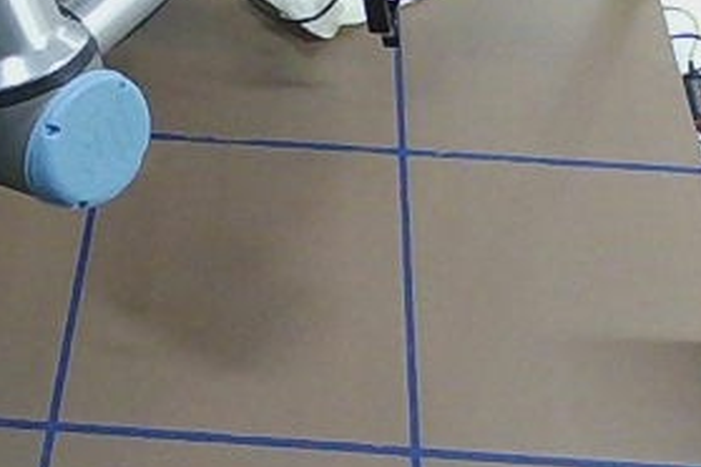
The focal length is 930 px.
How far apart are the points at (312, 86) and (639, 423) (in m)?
0.589
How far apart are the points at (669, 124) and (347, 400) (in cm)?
60.9
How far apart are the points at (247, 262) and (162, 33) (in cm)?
39.4
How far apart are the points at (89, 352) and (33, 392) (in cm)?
7.5
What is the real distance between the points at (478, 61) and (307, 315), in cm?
48.0
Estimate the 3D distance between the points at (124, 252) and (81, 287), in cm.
6.9
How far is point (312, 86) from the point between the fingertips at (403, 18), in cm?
16.5
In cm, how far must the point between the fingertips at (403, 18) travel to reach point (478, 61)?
18.3
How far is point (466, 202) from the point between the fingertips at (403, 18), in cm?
25.1
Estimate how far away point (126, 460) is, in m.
1.000
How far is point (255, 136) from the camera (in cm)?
125.2
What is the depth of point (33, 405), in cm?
103.4
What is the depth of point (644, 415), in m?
1.029
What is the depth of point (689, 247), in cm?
115.0
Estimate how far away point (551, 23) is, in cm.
137.1
